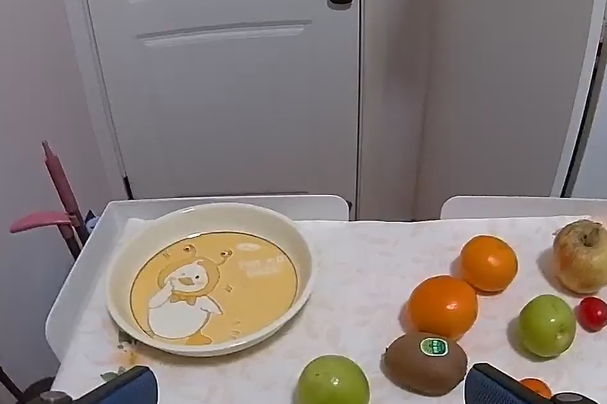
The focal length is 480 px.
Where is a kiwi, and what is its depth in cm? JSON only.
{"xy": [425, 363], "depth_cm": 35.3}
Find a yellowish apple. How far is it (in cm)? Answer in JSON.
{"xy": [585, 256], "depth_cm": 41.2}
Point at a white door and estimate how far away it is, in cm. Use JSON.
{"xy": [213, 9], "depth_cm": 114.5}
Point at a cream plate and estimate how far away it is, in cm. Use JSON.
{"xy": [124, 260], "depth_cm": 45.5}
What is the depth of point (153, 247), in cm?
48.9
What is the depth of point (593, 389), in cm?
35.7
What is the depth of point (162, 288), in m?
0.46
